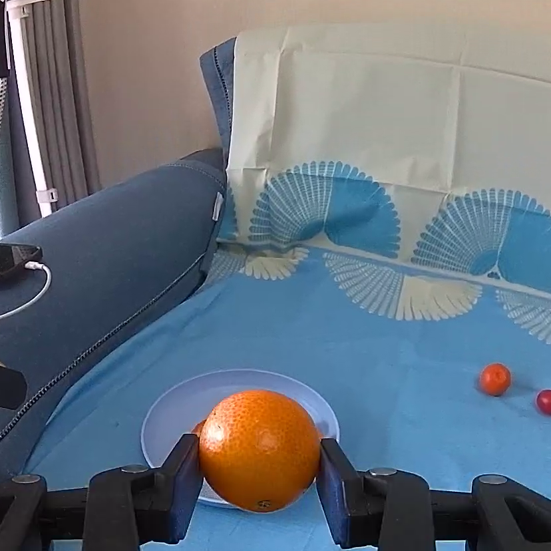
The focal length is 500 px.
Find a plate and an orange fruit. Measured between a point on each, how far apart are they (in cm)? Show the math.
Plate: at (185, 403), depth ≈ 53.4 cm
Orange fruit: at (259, 442), depth ≈ 12.1 cm
Offset in the image plane ≈ 9.5 cm
Depth offset = 53.4 - 12.1 = 41.3 cm
Straight-line distance = sqrt(offset in the image plane^2 + depth offset^2) = sqrt(9.5^2 + 41.3^2) = 42.4 cm
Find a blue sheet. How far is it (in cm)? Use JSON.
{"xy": [392, 370], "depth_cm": 60.1}
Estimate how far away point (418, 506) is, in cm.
8.3
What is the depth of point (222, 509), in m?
0.427
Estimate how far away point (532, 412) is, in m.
0.514
